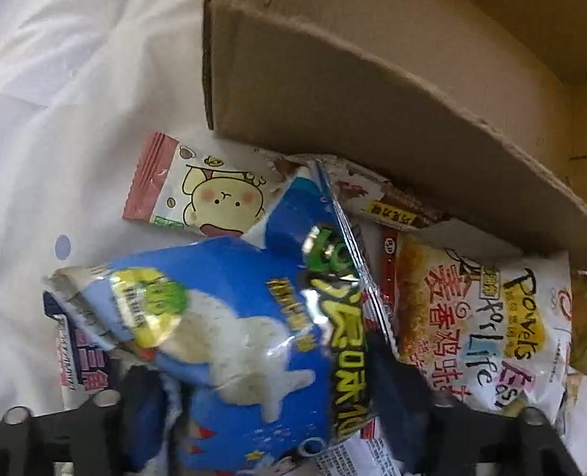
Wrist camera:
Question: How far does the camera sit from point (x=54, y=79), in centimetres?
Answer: 12cm, roughly.

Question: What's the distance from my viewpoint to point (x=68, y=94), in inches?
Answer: Estimated at 5in.

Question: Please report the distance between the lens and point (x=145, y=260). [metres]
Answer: The depth is 0.09m.

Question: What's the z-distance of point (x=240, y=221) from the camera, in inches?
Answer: I'd estimate 5in.

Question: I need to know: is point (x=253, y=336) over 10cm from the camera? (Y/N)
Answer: N

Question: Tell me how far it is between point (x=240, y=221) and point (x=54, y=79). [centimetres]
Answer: It comes to 12cm.

